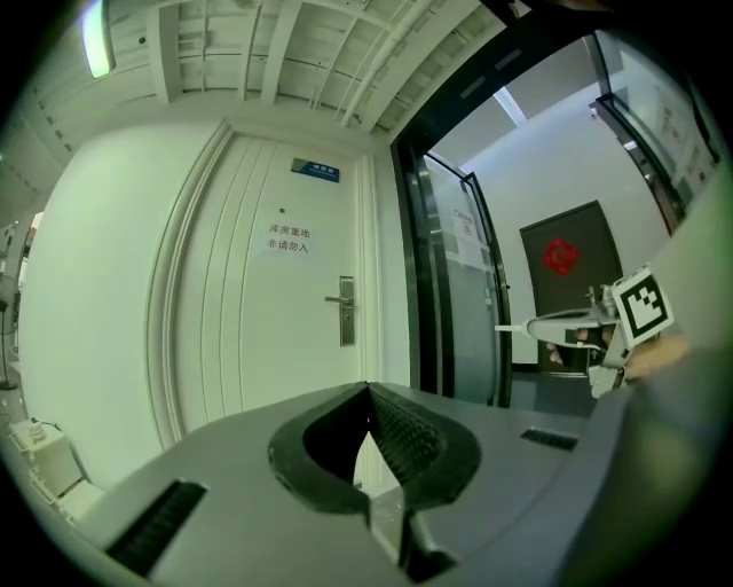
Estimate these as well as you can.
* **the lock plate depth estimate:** 83.0 centimetres
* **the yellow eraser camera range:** Not found
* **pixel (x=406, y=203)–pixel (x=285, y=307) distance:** 102.1 centimetres
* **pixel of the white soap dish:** White soap dish not found
